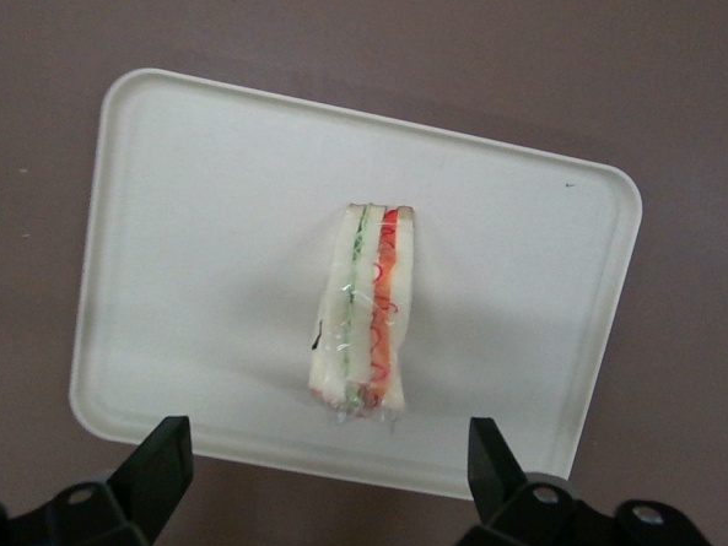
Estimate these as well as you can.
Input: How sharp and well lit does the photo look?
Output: It's a little soft and grainy, with dim, even lighting.
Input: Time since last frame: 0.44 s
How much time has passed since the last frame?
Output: 0.44 s
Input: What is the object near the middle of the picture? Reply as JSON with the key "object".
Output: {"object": "wrapped sandwich"}
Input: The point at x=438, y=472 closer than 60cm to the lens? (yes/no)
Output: Yes
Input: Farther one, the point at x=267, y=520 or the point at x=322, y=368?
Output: point at x=267, y=520
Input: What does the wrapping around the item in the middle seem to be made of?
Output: Clear plastic
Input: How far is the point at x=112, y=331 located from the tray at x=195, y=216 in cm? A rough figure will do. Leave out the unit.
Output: 10
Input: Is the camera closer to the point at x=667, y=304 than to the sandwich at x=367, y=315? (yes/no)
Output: No
